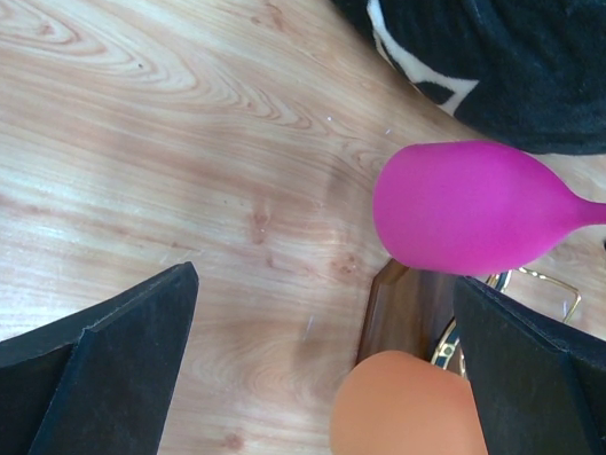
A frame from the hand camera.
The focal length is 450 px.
Order the surface at 354,249 and the surface at 228,384 by distance to the camera: which is closest? The surface at 228,384.
How long would a straight line from the surface at 473,415 to the surface at 393,232 be? Round it. Don't use digits. Four inches.
6.2 inches — is the surface at 473,415 closer than that to the camera? Return a boolean. False
I need to know: is the surface at 360,248 nearer the camera than the surface at 393,232 is? Return a boolean. False
Where along the depth axis is the surface at 249,260, counting from the camera? Round it. Don't use digits. Fourteen inches.
Compute the norm of the vector from the surface at 332,59 to the surface at 360,248. Round it. Don't use digits. Seven inches.
please estimate depth for the surface at 332,59
Round it. Don't use digits. Sixteen inches.
